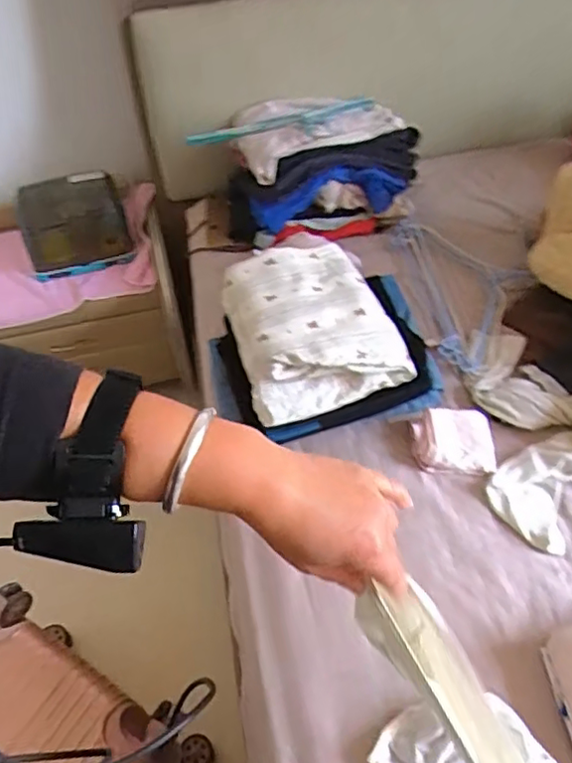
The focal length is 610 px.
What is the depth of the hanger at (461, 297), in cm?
106.8
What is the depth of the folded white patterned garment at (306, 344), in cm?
90.6
